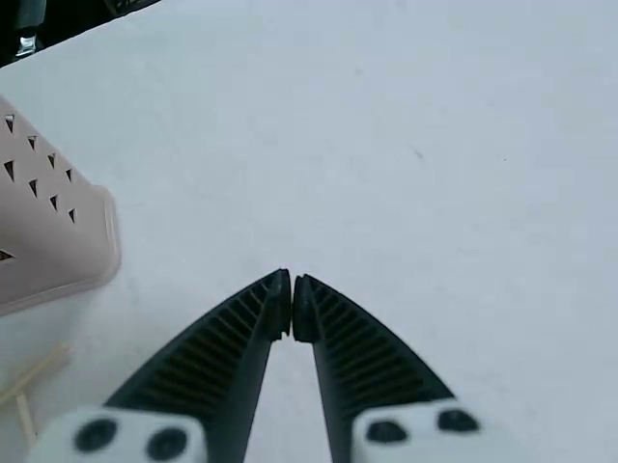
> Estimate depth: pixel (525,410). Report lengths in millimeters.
227mm, roughly.
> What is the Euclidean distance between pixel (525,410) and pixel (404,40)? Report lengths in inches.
10.2in or so.
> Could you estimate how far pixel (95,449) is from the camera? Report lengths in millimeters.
It's 69mm away.
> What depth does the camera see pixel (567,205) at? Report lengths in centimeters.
26.8cm or so.
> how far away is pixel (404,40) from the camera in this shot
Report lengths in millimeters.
Somewhere near 332mm.
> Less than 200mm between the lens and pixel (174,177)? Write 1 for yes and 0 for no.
0
